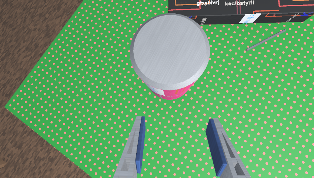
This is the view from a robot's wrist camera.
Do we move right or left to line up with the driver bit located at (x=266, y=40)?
Right, no doubt.
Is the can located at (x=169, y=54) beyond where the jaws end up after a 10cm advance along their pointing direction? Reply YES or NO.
NO.
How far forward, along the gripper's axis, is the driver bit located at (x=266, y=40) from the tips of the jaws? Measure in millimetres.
169mm in the pointing direction.
